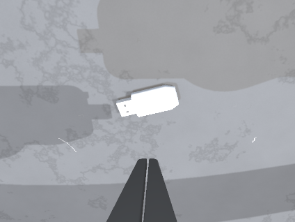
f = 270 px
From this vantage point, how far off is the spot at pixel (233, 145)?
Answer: 22.2 centimeters
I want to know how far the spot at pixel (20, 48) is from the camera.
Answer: 18.5 centimeters
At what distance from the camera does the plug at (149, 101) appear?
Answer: 19.1 centimeters
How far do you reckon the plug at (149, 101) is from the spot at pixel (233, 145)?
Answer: 8.5 centimeters
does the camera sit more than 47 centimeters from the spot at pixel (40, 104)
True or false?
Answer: false
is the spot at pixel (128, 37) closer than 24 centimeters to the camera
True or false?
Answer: true
